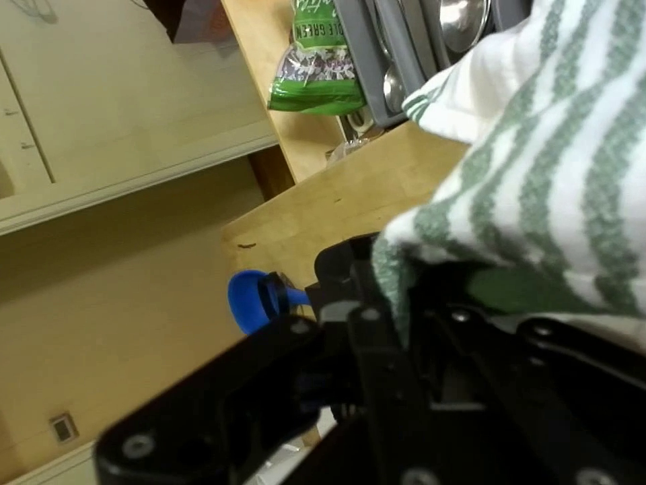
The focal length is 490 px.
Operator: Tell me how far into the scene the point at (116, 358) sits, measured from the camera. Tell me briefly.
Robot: Estimated at 220 centimeters.
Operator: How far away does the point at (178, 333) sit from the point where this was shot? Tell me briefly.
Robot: It's roughly 233 centimeters from the lens.
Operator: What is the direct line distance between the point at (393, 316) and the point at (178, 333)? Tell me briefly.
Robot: 235 centimeters or so.
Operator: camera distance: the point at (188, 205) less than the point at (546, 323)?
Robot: no
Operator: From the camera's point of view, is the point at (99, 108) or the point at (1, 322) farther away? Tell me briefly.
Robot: The point at (1, 322) is further.
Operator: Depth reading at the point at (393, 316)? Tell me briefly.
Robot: 14 centimeters, roughly.
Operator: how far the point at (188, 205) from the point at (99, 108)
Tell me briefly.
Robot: Around 75 centimeters.
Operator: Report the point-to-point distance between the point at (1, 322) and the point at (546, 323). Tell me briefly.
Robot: About 239 centimeters, straight-line.
